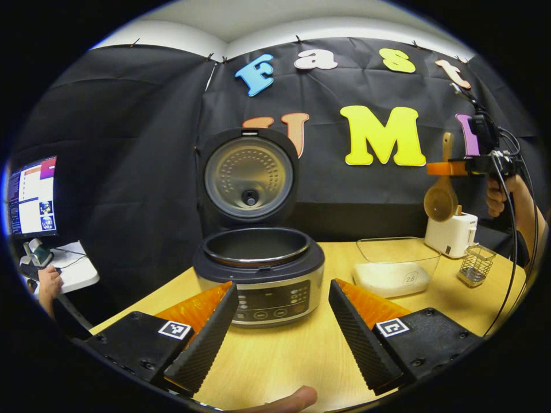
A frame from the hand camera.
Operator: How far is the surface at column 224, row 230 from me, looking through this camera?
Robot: 39 centimetres
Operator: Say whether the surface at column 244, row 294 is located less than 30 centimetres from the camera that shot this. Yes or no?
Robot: yes
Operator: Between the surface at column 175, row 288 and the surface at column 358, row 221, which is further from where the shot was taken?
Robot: the surface at column 358, row 221
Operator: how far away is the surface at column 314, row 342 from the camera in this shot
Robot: 19 centimetres
